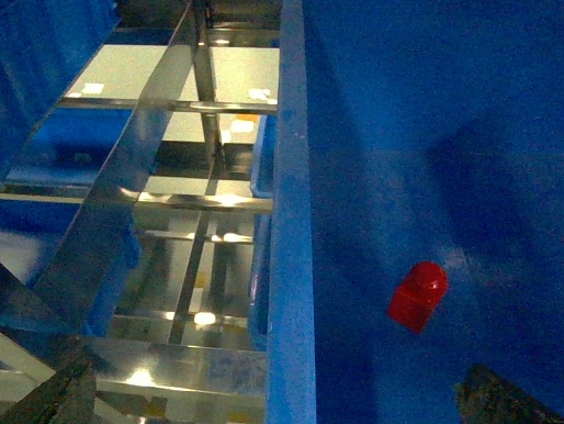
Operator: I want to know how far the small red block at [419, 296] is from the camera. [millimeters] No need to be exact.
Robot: 332 millimeters.
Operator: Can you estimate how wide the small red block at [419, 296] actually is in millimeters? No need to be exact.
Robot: 31 millimeters.
